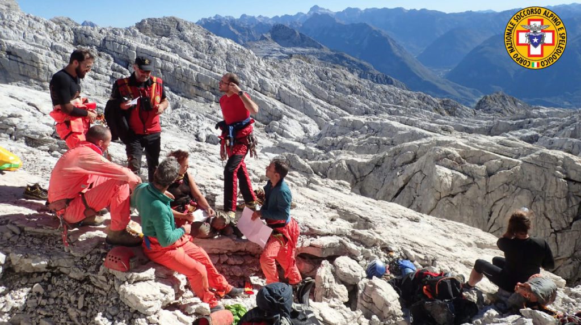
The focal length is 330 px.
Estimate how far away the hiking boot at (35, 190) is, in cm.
518.4
